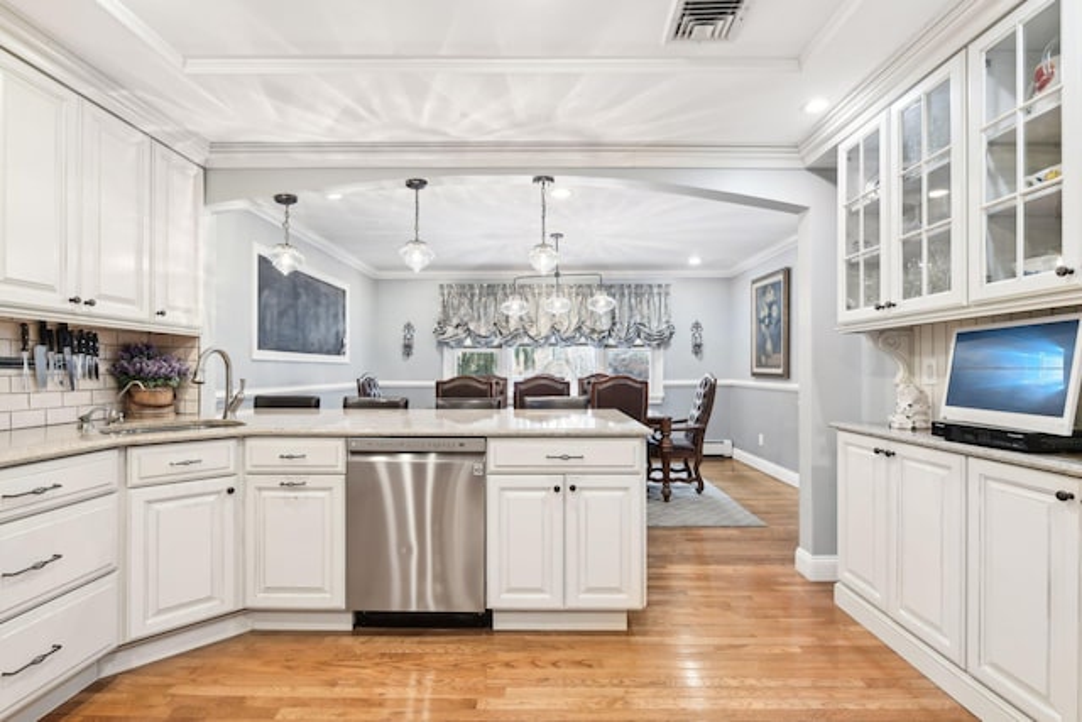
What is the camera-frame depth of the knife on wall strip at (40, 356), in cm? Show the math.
Edge pixels: (41, 321), (40, 390)
Physical size across the view ≈ 29.0 cm
Size in pixels = √((41 − 40)² + (390 − 321)²) = 69 px
Focal length ≈ 570 px
Distance = focal length × physical size ÷ size in pixels = 570 × 29.0 ÷ 69 = 239.6 cm
